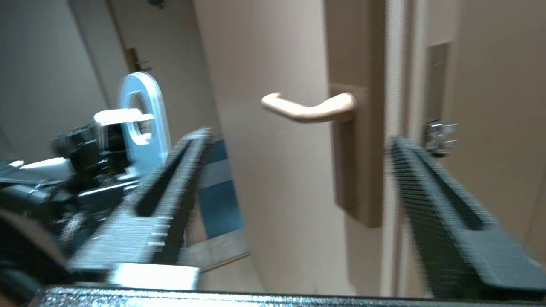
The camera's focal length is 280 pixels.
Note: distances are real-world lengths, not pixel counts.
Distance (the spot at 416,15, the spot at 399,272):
28 cm.
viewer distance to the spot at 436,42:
23 cm.
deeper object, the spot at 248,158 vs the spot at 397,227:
The spot at 248,158.
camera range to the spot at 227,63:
73 cm.
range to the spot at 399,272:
33 cm.
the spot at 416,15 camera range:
22 cm.
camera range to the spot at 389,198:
30 cm.
